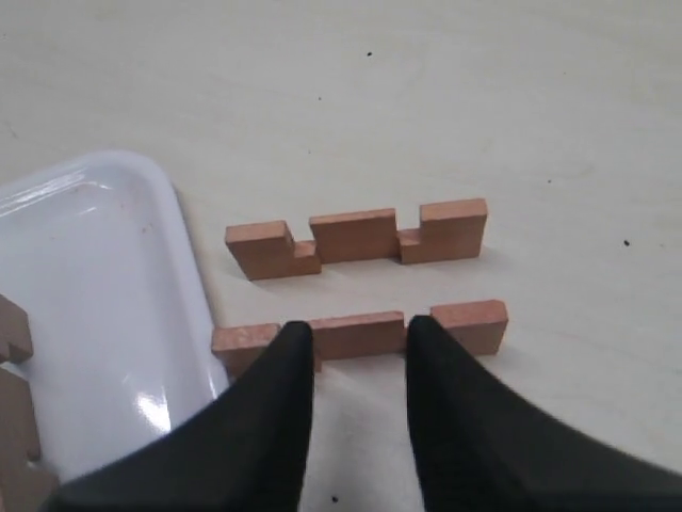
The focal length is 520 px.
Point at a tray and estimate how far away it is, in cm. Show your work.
Location: (98, 264)
Endpoints: (32, 330), (200, 282)
Apparent size = sqrt((200 - 32)**2 + (330 - 282)**2) = 175 px
Real size ~ 5.8 cm
Depth = focal length * real size / apparent size = 520 * 5.8 / 175 = 17.2 cm
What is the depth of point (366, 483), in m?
0.135
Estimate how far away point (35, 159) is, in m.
0.216
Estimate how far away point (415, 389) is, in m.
0.108
